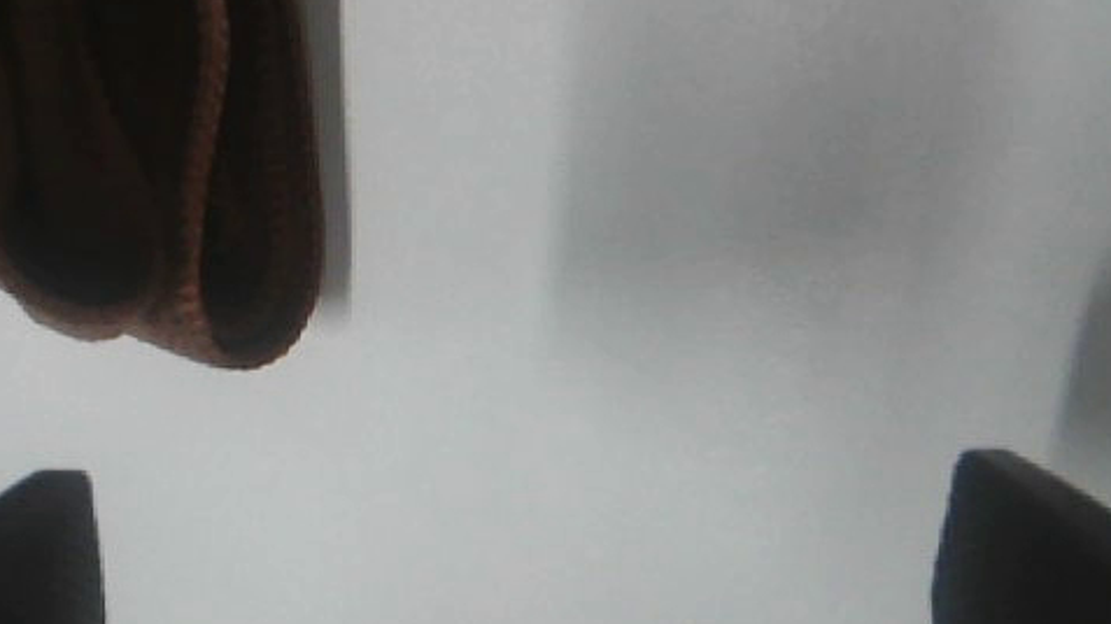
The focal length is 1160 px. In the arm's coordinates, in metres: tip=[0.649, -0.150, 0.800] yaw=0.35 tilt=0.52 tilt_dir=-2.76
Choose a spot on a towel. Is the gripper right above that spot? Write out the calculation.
Towel: pixel (36, 75)
Spot straight below the gripper: (695, 344)
Error right in the picture ≈ -0.094 m
Error up in the picture ≈ 0.032 m
Picture right, in the arm's axes = (cos(yaw), sin(yaw)) = (cos(0.35), sin(0.35)) = (0.939, 0.343)
Picture up, in the arm's axes = (-sin(yaw), cos(yaw)) = (-0.343, 0.939)
Move = error right * picture right + error up * picture up = -0.094 * (0.939, 0.343) + 0.032 * (-0.343, 0.939) = (-0.099, -0.002) m
New position = tip + move = (0.649, -0.150) + (-0.099, -0.002) = (0.550, -0.152) m
Distance to move = sqrt((-0.099)^2 + (-0.002)^2) = 0.099 m
Lined up (within 0.02 m)? 0.099 >= 0.02, so no
